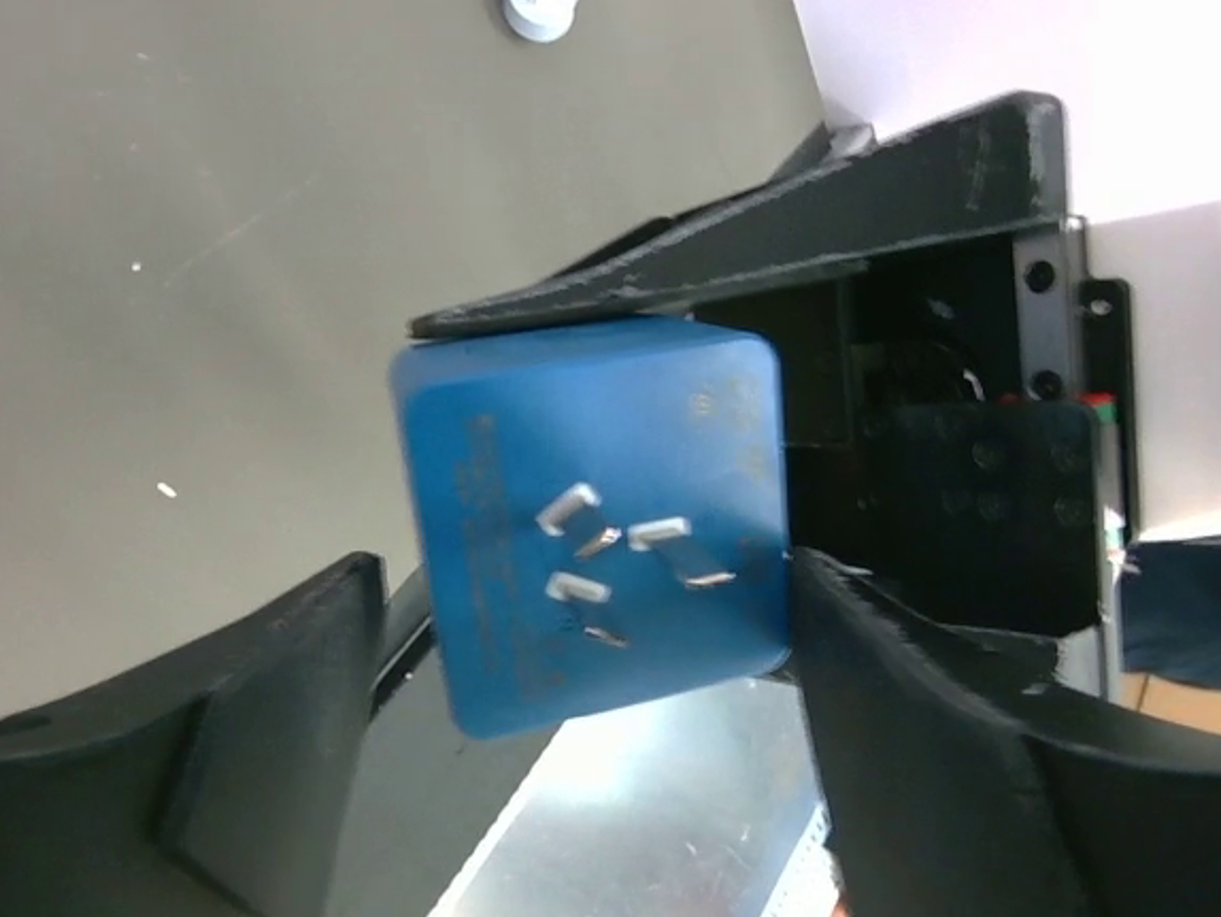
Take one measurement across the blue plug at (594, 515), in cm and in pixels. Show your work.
True span ≈ 5.9 cm
Opposite edges: (422, 547), (782, 482)
Span in the image = sqrt((782 - 422)^2 + (547 - 482)^2) = 366 px
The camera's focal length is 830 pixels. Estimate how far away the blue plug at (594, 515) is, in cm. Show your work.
Depth = focal length * true span / span in the image = 830 * 5.9 / 366 = 13.4 cm
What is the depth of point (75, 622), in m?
0.323
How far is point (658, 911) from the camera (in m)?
0.615
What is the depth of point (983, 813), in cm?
7.4
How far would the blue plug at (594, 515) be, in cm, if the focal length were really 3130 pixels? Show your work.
Depth = focal length * true span / span in the image = 3130 * 5.9 / 366 = 50.5 cm
